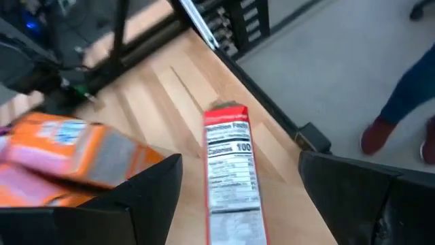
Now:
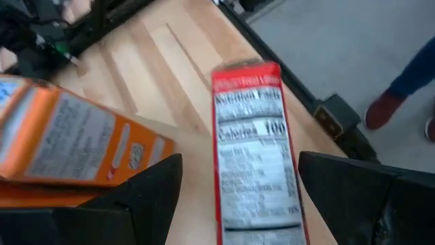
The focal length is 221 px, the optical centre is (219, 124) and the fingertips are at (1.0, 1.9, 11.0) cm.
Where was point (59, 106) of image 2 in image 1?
[107, 138]
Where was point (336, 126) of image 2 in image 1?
[311, 149]
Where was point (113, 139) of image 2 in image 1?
[135, 158]
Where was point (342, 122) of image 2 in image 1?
[315, 146]
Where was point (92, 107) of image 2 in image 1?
[125, 138]
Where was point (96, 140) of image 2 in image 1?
[124, 159]
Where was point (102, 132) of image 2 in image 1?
[128, 154]
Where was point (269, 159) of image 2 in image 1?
[240, 167]
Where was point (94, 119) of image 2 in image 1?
[125, 145]
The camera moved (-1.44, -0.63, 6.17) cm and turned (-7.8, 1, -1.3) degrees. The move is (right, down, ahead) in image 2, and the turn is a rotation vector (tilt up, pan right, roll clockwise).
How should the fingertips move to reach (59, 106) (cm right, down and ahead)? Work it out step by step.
Match in image 1: (107, 138)
Lens distortion: small
Corrected for the turn = (107, 138) rotated by (7.8, -1, 1.3) degrees = (102, 105)
Parallax in x = 102 - 59 = 43 px
Pixels from centre = 102 - 219 = -117 px
Depth = (focal length · move right - pixels from centre · move ahead) / parallax = (221 · (-1.44) - (-117) · 6.17) / 43 = (-318.24 - (-721.89)) / 43 = 403.65 / 43 = 9.4 cm
Right of the camera = (x - centre x) · depth / focal length = (59 - 219) · 9.4 / 221 = -6.8 cm
Down from the camera = (y - centre y) · depth / focal length = (106 - 124) · 9.4 / 221 = -0.8 cm
From the fingertips = (right, down, depth) - fingertips = (-6.8, -0.8, 9.4) - (1.0, 1.9, 11.0) = (-7.8, -2.7, -1.6) cm
Is that point where the fingertips would close? no
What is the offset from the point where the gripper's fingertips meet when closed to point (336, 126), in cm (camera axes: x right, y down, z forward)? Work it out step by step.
Match in image 1: (311, 149)
Lens distortion: small
Corrected for the turn = (311, 149) rotated by (7.8, -1, 1.3) degrees = (306, 121)
Parallax in x = 306 - 336 = -30 px
Pixels from centre = 306 - 219 = 87 px
Depth = (focal length · move right - pixels from centre · move ahead) / parallax = (221 · (-1.44) - 87 · 6.17) / (-30) = (-318.24 - 536.79) / (-30) = -855.03 / (-30) = 28.5 cm
Right of the camera = (x - centre x) · depth / focal length = (336 - 219) · 28.5 / 221 = 15.1 cm
Down from the camera = (y - centre y) · depth / focal length = (126 - 124) · 28.5 / 221 = 0.3 cm
From the fingertips = (right, down, depth) - fingertips = (15.1, 0.3, 28.5) - (1.0, 1.9, 11.0) = (14.1, -1.6, 17.5) cm
Is that point where the fingertips would close? no
